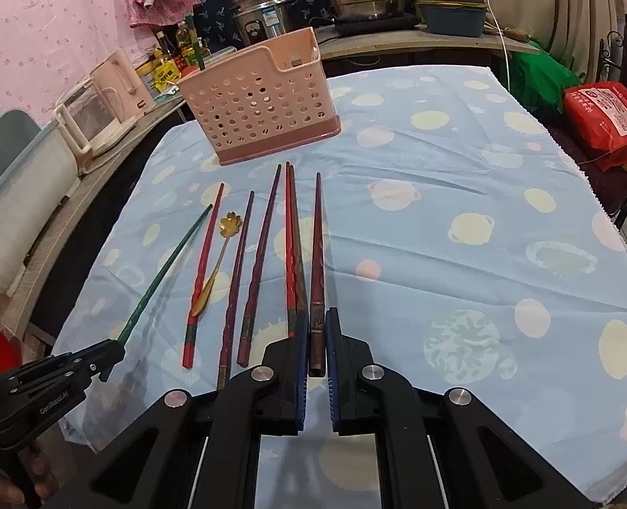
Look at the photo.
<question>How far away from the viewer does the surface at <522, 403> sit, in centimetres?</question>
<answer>11.9 cm</answer>
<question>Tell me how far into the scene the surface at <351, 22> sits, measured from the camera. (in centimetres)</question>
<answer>68.1 cm</answer>
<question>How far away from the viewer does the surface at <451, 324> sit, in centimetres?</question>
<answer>16.7 cm</answer>
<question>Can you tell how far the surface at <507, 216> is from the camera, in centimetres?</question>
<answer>20.0 cm</answer>
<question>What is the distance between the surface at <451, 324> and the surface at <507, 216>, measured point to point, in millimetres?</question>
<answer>116 mm</answer>
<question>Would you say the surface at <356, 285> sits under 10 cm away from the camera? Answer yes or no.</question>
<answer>no</answer>
